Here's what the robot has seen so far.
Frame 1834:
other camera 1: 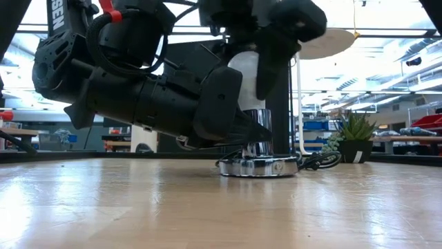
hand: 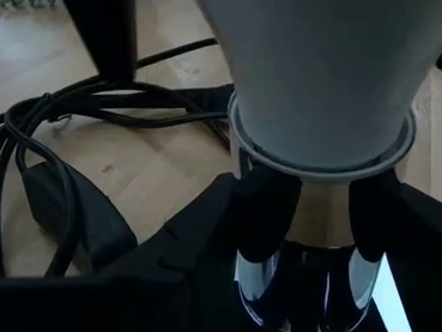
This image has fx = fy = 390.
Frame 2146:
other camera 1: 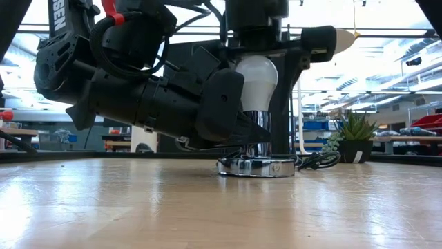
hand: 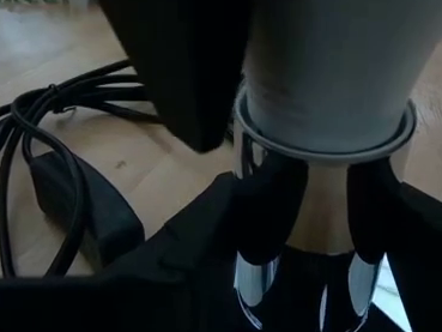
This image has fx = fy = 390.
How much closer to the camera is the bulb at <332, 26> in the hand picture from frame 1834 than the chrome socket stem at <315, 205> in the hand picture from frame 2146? 25 millimeters
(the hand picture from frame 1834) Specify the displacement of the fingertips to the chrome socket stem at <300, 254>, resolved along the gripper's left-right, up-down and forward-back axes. left: 4 millimeters, down: 4 millimeters, back: 22 millimeters
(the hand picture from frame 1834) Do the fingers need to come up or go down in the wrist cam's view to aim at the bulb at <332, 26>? up
